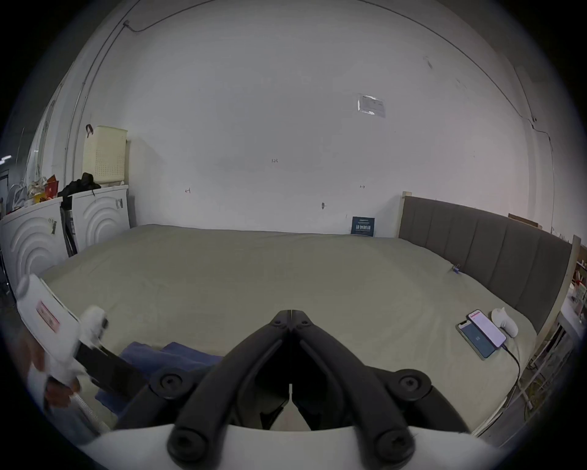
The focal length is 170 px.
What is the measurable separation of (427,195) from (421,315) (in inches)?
48.07

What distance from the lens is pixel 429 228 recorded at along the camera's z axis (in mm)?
776

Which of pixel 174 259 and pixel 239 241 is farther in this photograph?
pixel 239 241

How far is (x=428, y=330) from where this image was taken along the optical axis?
29.5 centimetres

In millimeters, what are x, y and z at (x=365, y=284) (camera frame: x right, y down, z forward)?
(229, 157, 512)

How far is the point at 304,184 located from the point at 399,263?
74.7 centimetres

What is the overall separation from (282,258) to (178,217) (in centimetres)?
96.5

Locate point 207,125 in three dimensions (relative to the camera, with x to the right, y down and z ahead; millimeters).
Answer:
(-603, -771, 962)

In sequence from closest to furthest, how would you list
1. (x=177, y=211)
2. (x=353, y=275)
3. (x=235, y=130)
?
1. (x=353, y=275)
2. (x=235, y=130)
3. (x=177, y=211)

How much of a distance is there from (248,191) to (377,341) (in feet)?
3.523

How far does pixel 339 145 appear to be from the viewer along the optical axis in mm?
1035

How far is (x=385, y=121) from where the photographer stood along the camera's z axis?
3.202 feet

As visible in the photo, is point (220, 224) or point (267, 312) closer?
point (267, 312)

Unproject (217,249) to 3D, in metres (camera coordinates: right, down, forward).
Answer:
(-0.350, 0.066, 0.748)

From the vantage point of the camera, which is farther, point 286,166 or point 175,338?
point 286,166

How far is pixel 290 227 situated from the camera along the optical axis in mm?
1178

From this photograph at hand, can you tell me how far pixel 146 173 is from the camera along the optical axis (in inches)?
40.39

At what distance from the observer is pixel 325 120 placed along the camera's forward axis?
98.3cm

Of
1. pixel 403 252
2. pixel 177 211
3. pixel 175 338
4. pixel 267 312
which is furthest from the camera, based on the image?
pixel 177 211

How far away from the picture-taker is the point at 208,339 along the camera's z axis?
280mm

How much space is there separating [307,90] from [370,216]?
100.1cm

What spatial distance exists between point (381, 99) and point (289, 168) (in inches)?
35.47

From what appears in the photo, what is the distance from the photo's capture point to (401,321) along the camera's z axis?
13.39 inches
